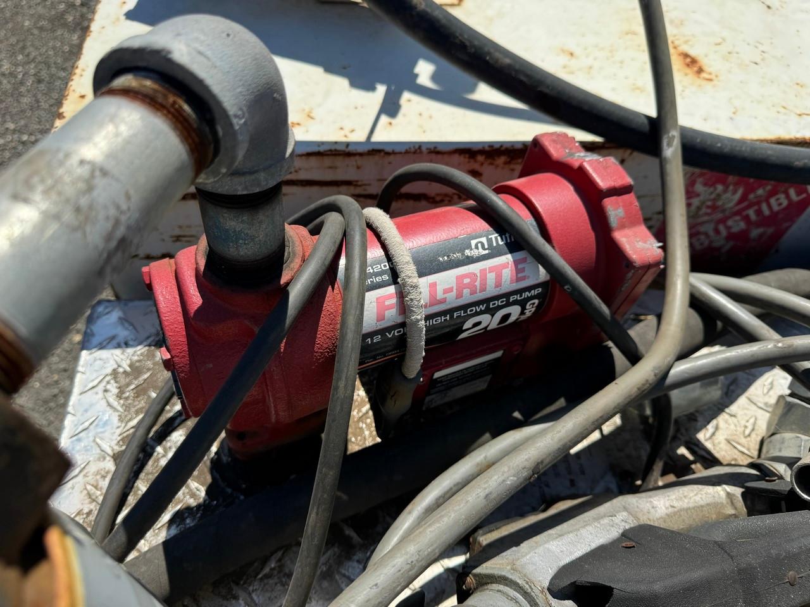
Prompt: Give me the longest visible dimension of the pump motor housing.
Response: 13.2 inches.

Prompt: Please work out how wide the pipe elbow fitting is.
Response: 2.6 inches.

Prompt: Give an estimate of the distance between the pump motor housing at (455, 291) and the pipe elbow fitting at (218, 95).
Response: 8.6 inches.

